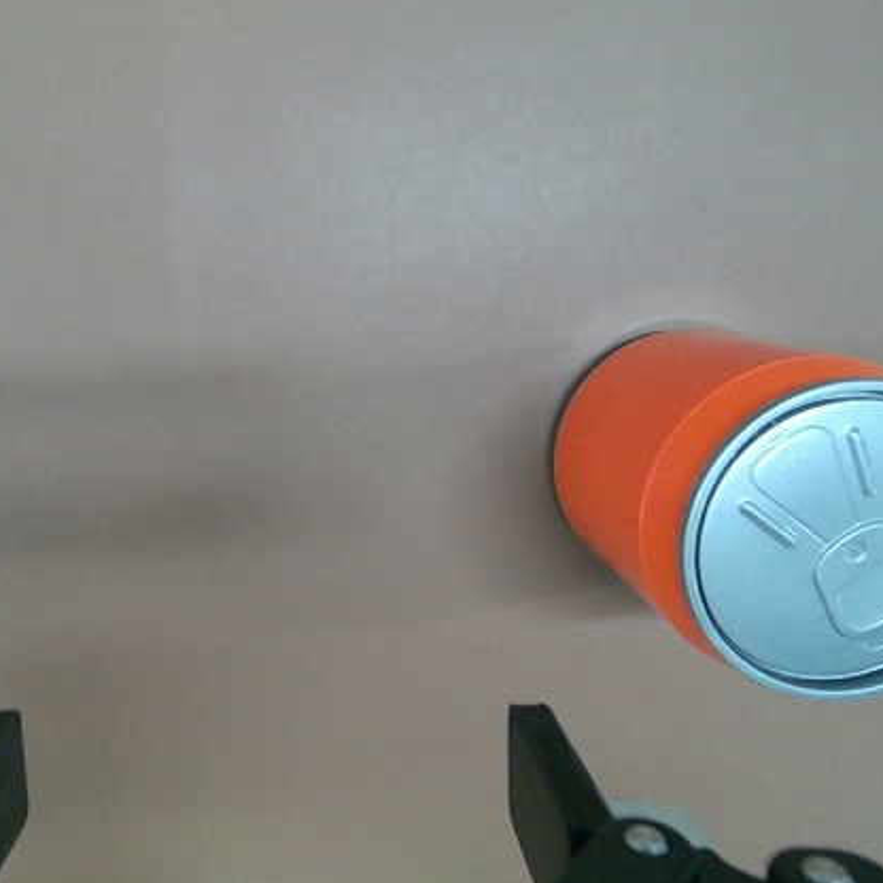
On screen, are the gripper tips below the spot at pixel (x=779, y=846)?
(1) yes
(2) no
(2) no
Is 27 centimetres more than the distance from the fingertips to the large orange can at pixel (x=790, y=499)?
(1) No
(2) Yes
(1) No
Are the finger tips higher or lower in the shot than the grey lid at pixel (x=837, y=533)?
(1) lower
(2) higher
(1) lower
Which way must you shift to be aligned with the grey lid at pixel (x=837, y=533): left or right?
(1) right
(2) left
(1) right
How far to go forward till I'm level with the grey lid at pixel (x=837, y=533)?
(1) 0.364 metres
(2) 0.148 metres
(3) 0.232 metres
(3) 0.232 metres
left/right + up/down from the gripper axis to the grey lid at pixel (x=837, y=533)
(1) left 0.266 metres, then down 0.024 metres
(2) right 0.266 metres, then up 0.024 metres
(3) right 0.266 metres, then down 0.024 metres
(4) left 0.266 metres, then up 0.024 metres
(3) right 0.266 metres, then down 0.024 metres
